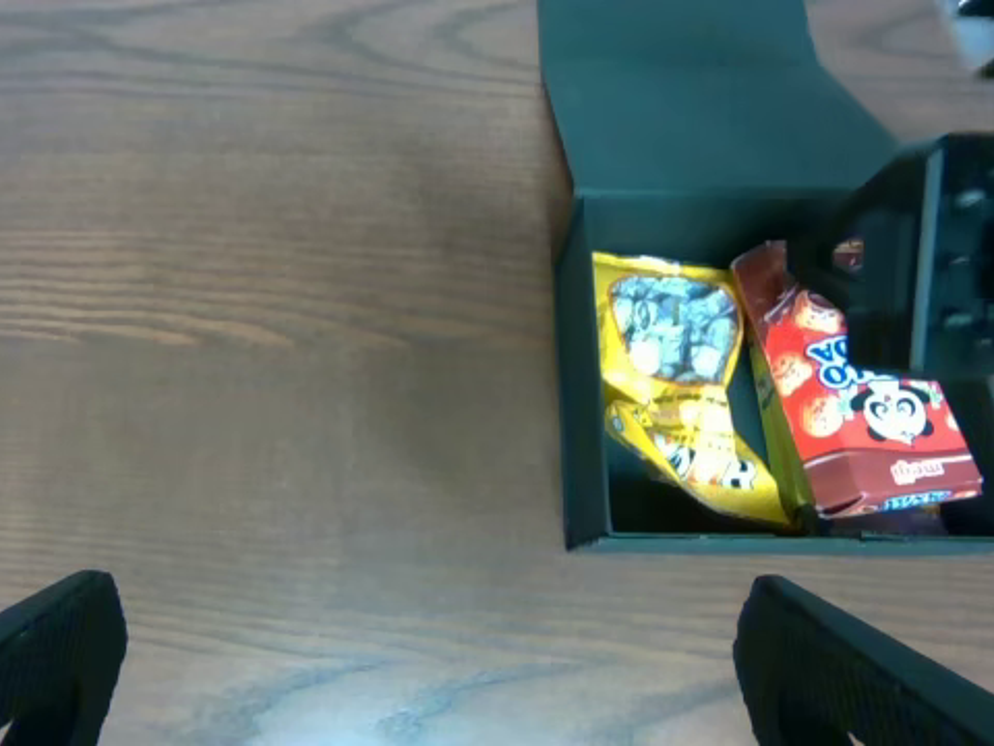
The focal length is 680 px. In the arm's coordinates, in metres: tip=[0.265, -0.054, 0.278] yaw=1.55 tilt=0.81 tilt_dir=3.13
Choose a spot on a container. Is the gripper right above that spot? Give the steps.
Container: pixel (589, 417)
Going straight down, the gripper lands at: (422, 617)
Gap right in the picture ≈ 0.083 m
Gap up in the picture ≈ 0.095 m
Picture right, in the arm's axes = (cos(yaw), sin(yaw)) = (cos(1.55), sin(1.55)) = (0.021, 1.000)
Picture up, in the arm's axes = (-sin(yaw), cos(yaw)) = (-1.000, 0.021)
Move = gap right × picture right + gap up × picture up = 0.083 × (0.021, 1.000) + 0.095 × (-1.000, 0.021) = (-0.093, 0.085) m
New position = tip + move = (0.265, -0.054) + (-0.093, 0.085) = (0.172, 0.031) m
Distance to move = √((-0.093)² + 0.085²) = 0.126 m
Lined up (within 0.02 m)? 0.126 ≥ 0.02, so no
